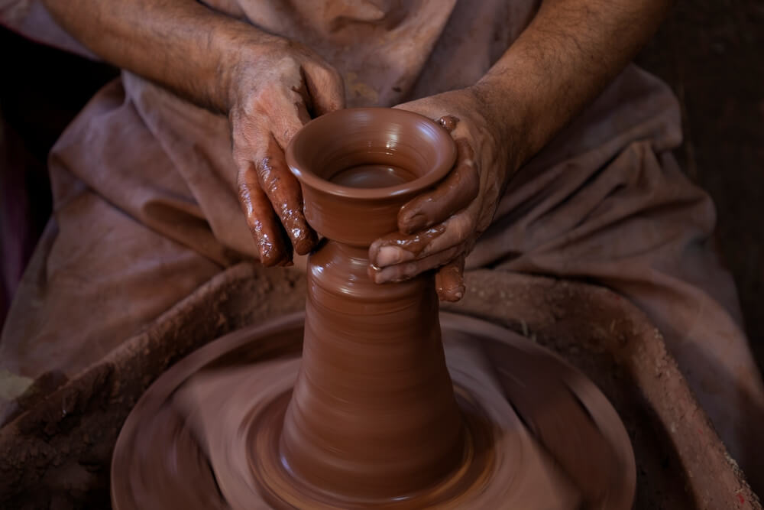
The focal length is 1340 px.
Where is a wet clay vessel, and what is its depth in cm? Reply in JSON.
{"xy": [363, 323], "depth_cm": 94.5}
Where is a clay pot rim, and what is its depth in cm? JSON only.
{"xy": [377, 191], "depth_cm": 87.8}
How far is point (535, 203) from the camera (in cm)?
126.2
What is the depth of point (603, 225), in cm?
126.2
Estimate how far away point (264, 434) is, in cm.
104.5
